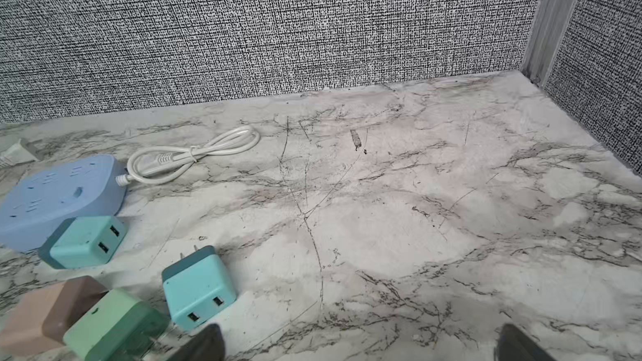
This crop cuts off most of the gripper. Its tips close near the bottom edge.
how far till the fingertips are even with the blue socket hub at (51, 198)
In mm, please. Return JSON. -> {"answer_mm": 186}
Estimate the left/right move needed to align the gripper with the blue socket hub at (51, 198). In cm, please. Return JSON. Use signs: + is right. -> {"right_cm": -31.4}
